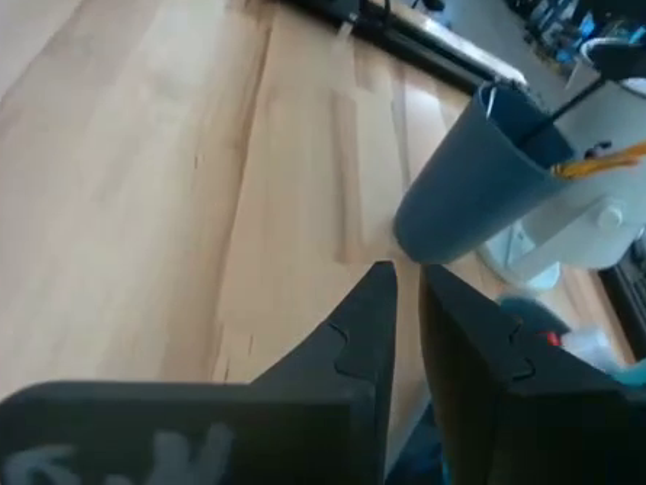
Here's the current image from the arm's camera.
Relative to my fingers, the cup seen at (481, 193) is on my right.
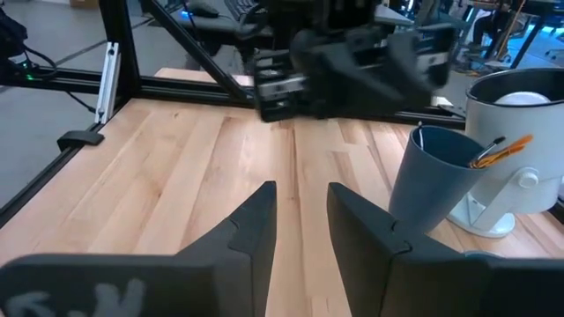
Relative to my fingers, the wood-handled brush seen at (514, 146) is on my right.
